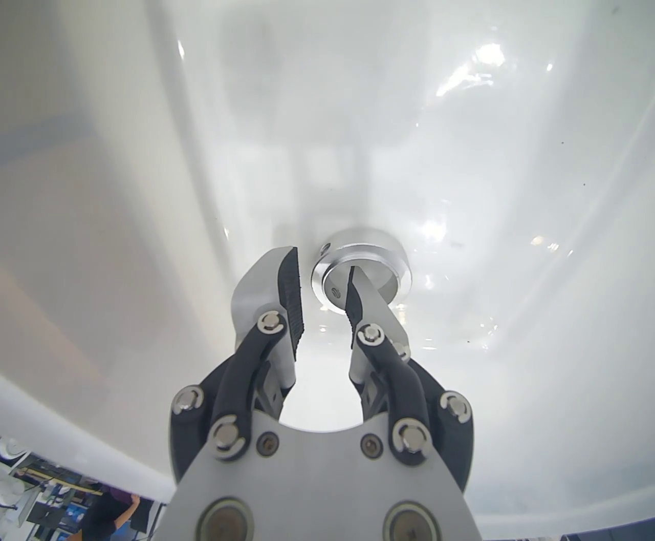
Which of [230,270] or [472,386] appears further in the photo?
[472,386]

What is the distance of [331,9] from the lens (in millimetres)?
69

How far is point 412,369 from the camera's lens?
77 mm

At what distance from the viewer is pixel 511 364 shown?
0.18 m

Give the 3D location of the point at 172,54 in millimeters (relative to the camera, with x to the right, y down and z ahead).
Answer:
(-51, -76, 78)

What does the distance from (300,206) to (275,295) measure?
0.139 feet

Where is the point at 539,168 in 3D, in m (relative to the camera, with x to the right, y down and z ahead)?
(0.088, -0.042, 0.092)

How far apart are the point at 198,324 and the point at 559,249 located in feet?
0.70

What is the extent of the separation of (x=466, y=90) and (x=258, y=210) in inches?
3.64

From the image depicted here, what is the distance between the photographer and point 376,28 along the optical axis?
71mm

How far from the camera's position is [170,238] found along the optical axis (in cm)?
12.7

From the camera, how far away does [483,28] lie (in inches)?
2.68

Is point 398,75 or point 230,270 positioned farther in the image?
point 230,270

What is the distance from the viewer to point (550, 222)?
0.11 meters

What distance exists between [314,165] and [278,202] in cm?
2.3

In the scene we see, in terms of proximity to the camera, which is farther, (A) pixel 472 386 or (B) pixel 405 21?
(A) pixel 472 386

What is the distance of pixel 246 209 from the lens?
11.5 centimetres
